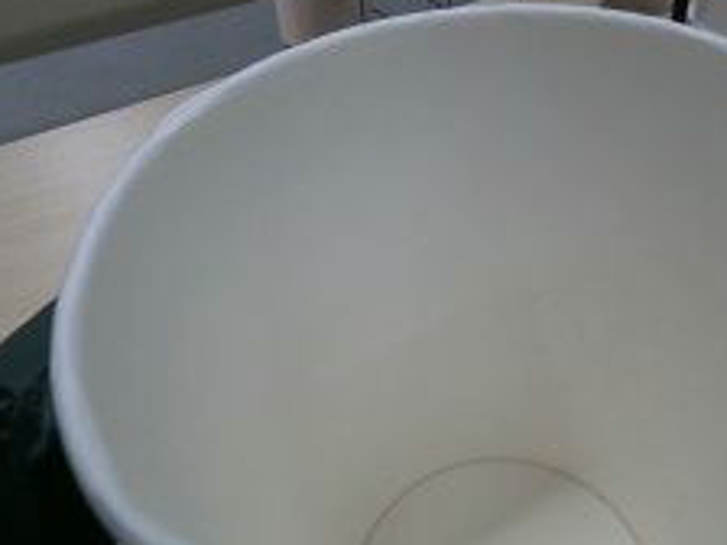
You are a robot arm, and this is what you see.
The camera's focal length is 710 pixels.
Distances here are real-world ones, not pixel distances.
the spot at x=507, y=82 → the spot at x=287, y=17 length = 212.7 centimeters.
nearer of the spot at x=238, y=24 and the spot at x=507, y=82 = The spot at x=507, y=82.
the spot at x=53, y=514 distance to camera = 7.3 centimeters.
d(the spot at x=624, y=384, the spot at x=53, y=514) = 9.8 centimeters.
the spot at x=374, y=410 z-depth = 14.5 centimeters.
